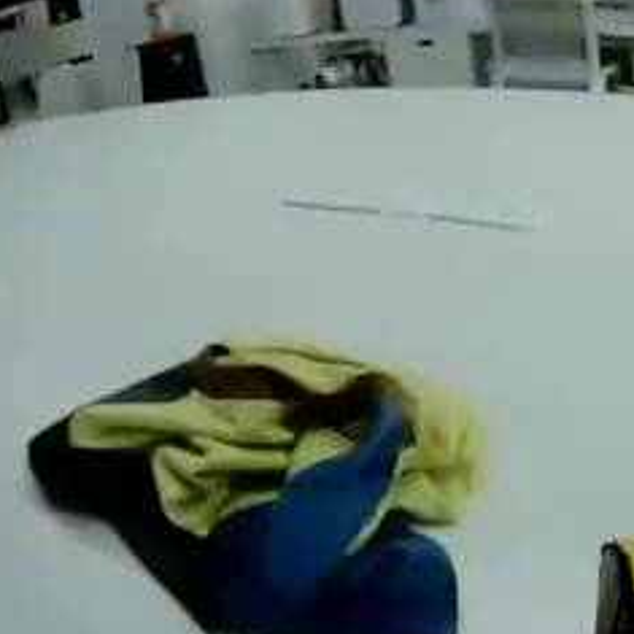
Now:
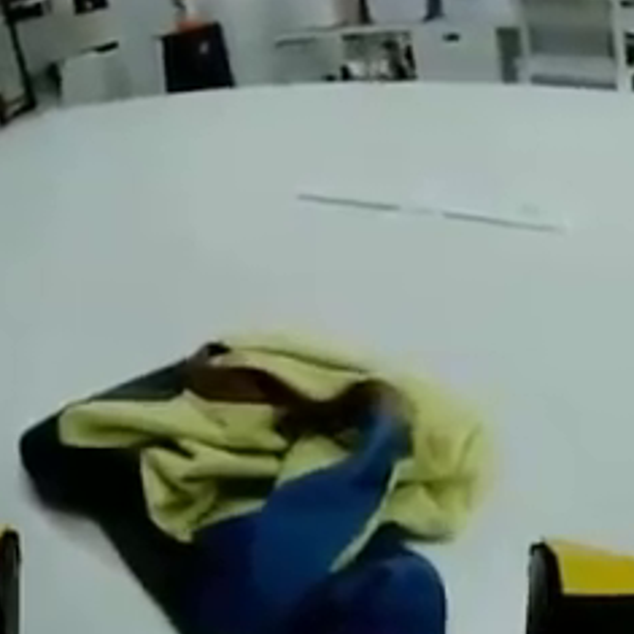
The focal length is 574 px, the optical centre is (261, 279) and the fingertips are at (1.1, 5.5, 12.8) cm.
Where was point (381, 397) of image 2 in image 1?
[384, 390]
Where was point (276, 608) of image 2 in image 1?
[293, 595]
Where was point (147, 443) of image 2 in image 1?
[158, 442]
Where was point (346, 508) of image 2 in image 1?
[355, 496]
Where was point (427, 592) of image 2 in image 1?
[438, 572]
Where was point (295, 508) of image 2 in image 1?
[306, 498]
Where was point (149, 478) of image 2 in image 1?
[162, 476]
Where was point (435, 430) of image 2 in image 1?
[435, 420]
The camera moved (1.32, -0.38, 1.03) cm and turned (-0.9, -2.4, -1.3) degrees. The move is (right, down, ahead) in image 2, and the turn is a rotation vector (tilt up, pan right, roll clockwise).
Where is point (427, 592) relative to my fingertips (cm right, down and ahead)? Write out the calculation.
Match in image 1: (438, 572)
Lens distortion: large, but it mostly cancels out here
Corrected for the turn = (438, 572) rotated by (0.9, 2.4, 1.3) degrees = (456, 569)
Disparity in x = 456 - 427 = 29 px
Pixels from centre = 456 - 261 = 195 px
Depth = (focal length · move right - pixels from centre · move ahead) / disparity = (574 · 1.32 - 195 · 1.03) / 29 = (757.68 - 200.85) / 29 = 556.83 / 29 = 19.2 cm
Right of the camera ≈ 6.4 cm
Down from the camera ≈ 12.1 cm
Offset = (right, down, depth) - fingertips = (6.4, 12.1, 19.2) - (1.1, 5.5, 12.8) = (5.3, 6.6, 6.4) cm
Would closing now pinch that exact spot? no
